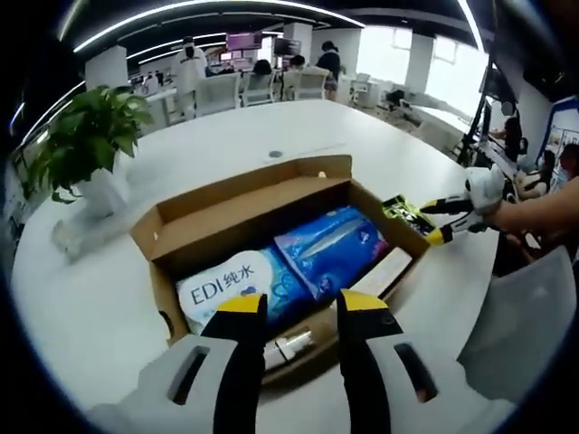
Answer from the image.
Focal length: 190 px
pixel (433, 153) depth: 64 cm
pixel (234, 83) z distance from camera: 158 cm
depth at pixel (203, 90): 148 cm
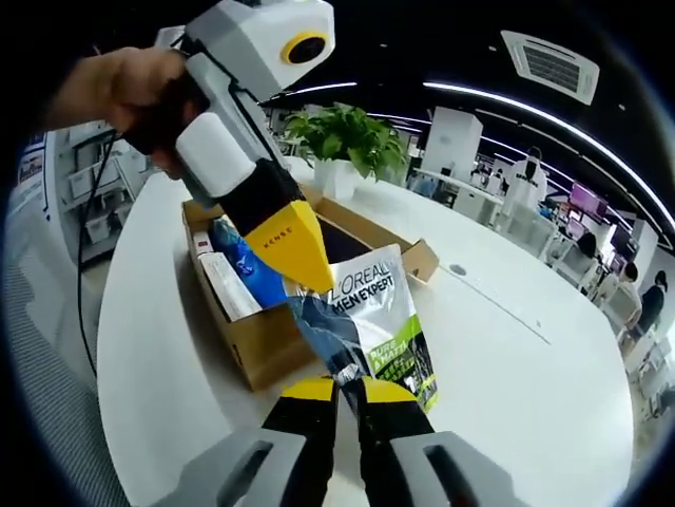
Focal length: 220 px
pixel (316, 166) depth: 64 cm
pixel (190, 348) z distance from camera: 18 cm
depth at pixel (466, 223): 78 cm
